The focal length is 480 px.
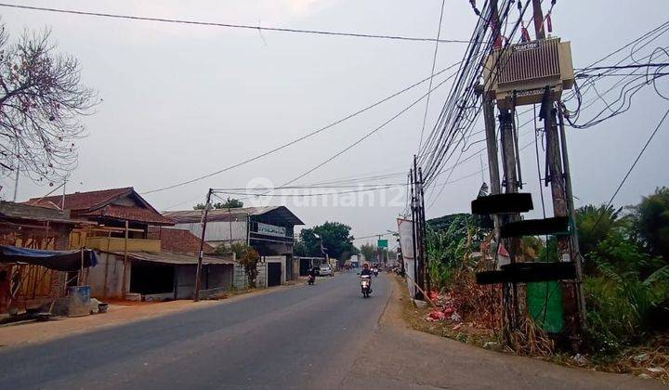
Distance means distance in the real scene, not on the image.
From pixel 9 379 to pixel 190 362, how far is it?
8.25ft

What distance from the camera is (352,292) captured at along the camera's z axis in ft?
87.7

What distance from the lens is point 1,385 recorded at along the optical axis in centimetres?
652

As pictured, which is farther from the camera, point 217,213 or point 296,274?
point 296,274

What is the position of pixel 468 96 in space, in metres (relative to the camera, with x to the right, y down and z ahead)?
(2.86, -2.11, 10.14)

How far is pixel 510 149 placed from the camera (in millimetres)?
9383

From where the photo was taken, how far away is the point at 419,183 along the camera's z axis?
20.6 m

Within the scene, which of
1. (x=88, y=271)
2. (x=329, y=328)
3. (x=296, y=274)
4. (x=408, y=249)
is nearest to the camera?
(x=329, y=328)

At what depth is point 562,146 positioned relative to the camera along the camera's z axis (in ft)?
28.7

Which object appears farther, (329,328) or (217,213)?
(217,213)

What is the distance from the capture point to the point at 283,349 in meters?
9.00

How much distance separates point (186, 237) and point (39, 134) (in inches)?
1070

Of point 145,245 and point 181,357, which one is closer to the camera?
point 181,357

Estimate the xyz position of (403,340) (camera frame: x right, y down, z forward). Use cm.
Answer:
(148, 310, 1016)

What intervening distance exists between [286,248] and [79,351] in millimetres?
43580

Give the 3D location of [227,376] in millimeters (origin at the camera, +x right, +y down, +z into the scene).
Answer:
(-1527, 2584, 6777)

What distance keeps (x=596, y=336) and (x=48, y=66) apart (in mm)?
14776

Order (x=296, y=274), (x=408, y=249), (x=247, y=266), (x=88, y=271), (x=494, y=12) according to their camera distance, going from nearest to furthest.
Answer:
(x=494, y=12)
(x=408, y=249)
(x=88, y=271)
(x=247, y=266)
(x=296, y=274)

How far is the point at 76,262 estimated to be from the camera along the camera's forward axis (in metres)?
16.9

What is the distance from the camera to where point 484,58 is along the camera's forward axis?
898cm

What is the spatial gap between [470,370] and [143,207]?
28.7 meters

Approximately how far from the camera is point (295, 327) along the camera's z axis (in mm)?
12250

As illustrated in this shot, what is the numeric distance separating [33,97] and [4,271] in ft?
24.4
